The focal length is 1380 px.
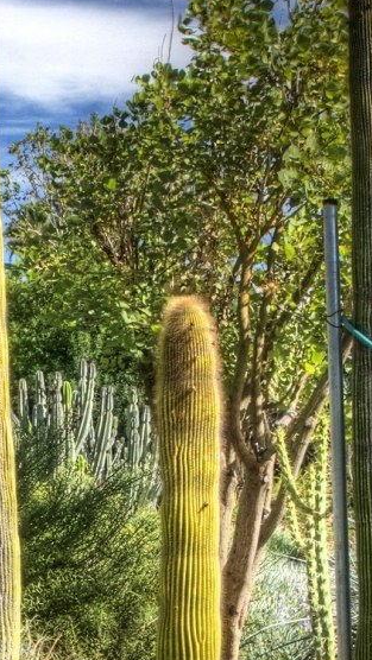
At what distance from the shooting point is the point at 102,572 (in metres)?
10.3

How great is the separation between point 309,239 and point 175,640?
5.14 metres

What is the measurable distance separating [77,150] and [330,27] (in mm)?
3118

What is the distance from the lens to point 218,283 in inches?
408

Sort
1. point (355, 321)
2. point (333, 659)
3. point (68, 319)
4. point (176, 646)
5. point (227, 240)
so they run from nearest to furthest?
point (176, 646)
point (355, 321)
point (333, 659)
point (227, 240)
point (68, 319)

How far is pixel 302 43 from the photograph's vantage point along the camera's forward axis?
9.36m

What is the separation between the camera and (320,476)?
856 centimetres

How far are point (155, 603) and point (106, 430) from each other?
2932mm

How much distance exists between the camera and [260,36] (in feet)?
31.0

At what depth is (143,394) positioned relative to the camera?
48.9 ft

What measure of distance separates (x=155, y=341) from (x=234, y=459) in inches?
46.7

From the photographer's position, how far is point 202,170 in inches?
383

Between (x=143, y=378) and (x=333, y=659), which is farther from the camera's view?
(x=143, y=378)

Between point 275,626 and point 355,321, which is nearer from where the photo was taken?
point 355,321

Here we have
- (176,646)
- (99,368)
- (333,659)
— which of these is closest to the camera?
(176,646)

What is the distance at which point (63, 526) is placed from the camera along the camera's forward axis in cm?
1047

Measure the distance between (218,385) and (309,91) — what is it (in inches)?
182

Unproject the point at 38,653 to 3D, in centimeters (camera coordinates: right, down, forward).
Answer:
(-103, 227, 954)

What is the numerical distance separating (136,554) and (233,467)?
1035 mm

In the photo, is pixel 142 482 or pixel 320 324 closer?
pixel 320 324

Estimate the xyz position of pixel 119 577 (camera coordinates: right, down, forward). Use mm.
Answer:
(-506, 1882, 10379)

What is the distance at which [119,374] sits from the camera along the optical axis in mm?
20771

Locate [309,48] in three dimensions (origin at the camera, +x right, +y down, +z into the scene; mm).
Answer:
(829, -1886, 9372)
